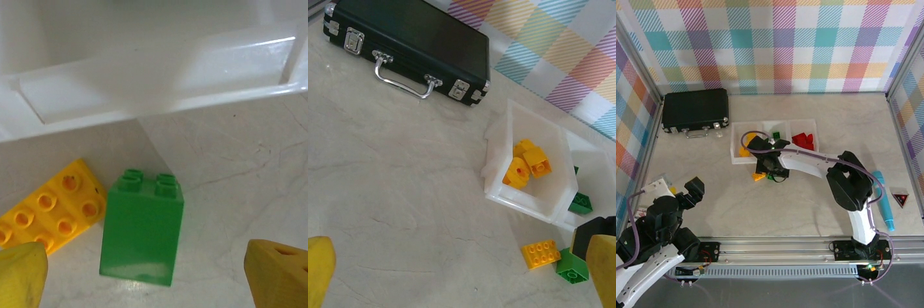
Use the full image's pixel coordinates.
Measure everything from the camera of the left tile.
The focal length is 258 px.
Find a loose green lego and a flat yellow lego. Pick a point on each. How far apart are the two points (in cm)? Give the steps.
Loose green lego: pixel (143, 229), depth ≈ 10.5 cm
Flat yellow lego: pixel (49, 212), depth ≈ 13.1 cm
Gap in the image plane ≈ 4.8 cm
Depth gap = 13.1 − 10.5 = 2.6 cm
Distance = √(gap in the image plane² + depth gap²) = √(4.8² + 2.6²) = 5.5 cm
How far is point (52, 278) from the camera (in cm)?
14.8
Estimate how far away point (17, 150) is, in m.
0.139
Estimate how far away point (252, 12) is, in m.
0.115
